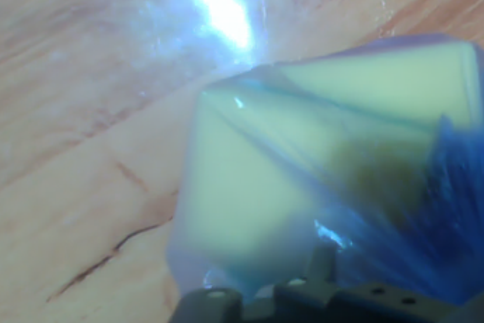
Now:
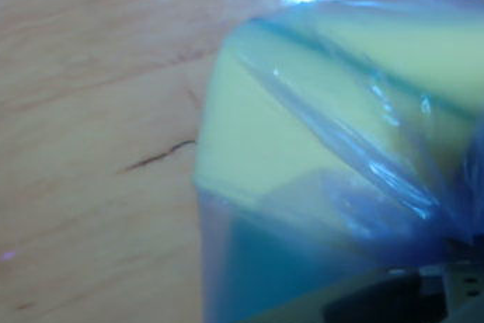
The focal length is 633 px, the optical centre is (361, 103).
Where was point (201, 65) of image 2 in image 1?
[128, 128]
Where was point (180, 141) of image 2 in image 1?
[124, 234]
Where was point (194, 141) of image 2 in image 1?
[142, 229]
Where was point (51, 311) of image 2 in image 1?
out of view
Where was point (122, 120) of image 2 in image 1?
[38, 227]
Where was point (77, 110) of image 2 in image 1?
out of view
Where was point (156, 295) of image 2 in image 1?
out of view
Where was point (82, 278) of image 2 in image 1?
out of view
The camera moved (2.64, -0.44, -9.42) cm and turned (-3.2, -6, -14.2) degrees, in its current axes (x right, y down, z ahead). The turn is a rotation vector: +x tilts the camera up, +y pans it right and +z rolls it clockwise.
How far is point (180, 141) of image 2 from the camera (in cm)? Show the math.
Same point in image 1: (124, 234)
Lens distortion: small
Corrected for the turn = (124, 234) rotated by (3.2, 6, 14.2) degrees = (179, 143)
Parallax in y = 143 − 141 = 2 px, too small to triangulate
Estimated depth ≈ 43.3 cm
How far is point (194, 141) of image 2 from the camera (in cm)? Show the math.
Same point in image 1: (142, 229)
Lens distortion: small
Corrected for the turn = (142, 229) rotated by (3.2, 6, 14.2) degrees = (196, 142)
Parallax in x = 196 − 194 = 2 px, too small to triangulate
Estimated depth ≈ 43.3 cm
